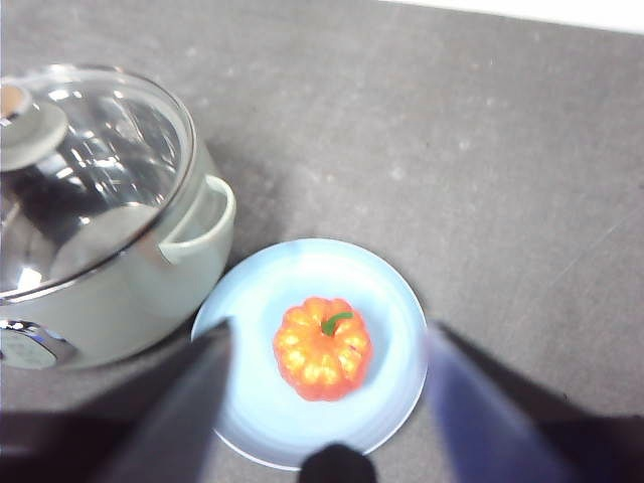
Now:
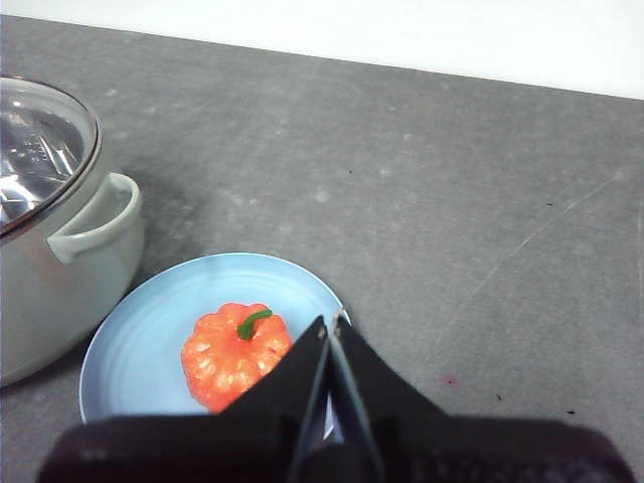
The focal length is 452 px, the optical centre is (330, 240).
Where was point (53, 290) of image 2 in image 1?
[165, 285]
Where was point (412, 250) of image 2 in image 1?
[488, 236]
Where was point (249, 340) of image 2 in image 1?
[331, 336]
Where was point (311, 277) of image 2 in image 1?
[387, 267]
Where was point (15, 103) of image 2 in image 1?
[115, 92]
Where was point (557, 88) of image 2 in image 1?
out of view
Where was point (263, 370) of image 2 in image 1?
[344, 365]
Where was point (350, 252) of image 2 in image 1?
[425, 236]
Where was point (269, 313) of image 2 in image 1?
[349, 314]
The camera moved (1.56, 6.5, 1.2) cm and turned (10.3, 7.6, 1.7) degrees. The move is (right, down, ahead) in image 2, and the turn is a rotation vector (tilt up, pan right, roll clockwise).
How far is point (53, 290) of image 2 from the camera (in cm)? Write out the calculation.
Match in image 1: (165, 285)
Lens distortion: small
Corrected for the turn = (165, 285) rotated by (-10.3, -7.6, -1.7) degrees = (88, 382)
Parallax in y = 382 - 290 = 92 px
Pixels from centre = 382 - 240 = 142 px
Depth = (focal length * move down - pixels from centre * move ahead) / parallax = (452 * 6.5 - 142 * 1.2) / 92 = (2938 - 170.4) / 92 = 2767.6 / 92 = 30.1 cm
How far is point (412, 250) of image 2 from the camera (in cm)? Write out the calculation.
Match in image 1: (488, 236)
Lens distortion: small
Corrected for the turn = (488, 236) rotated by (-10.3, -7.6, -1.7) degrees = (426, 313)
Parallax in y = 313 - 250 = 63 px
Pixels from centre = 313 - 240 = 73 px
Depth = (focal length * move down - pixels from centre * move ahead) / parallax = (452 * 6.5 - 73 * 1.2) / 63 = (2938 - 87.6) / 63 = 2850.4 / 63 = 45.2 cm
